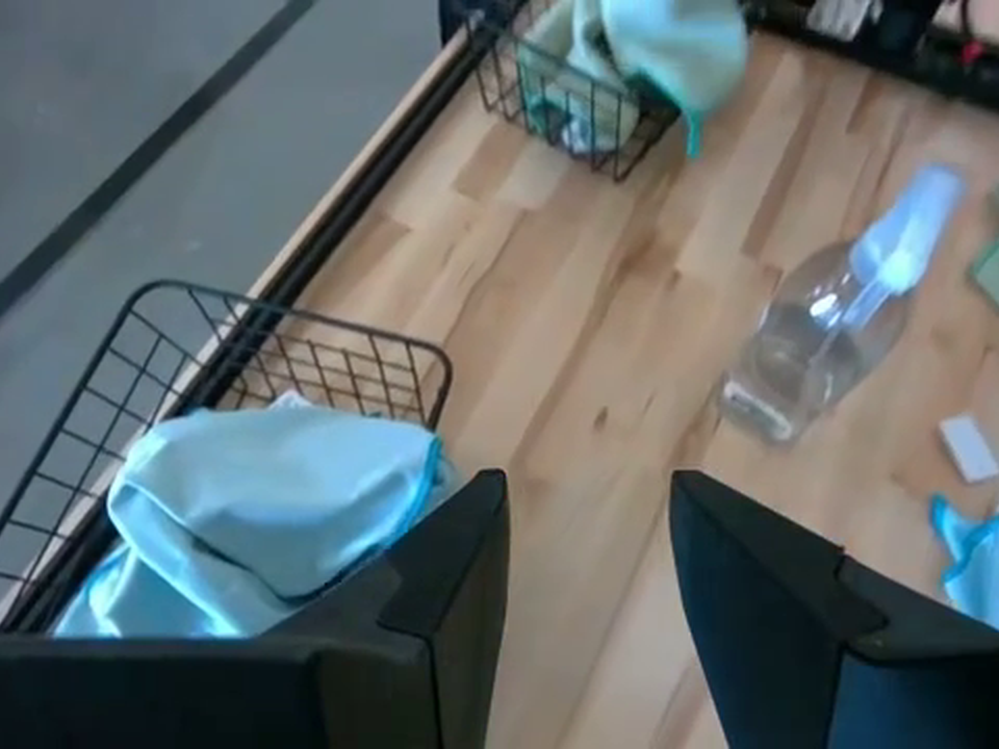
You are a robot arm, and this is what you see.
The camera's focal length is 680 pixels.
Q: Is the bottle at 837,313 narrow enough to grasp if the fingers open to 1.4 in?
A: Nope.
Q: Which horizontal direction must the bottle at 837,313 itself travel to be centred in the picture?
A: Left.
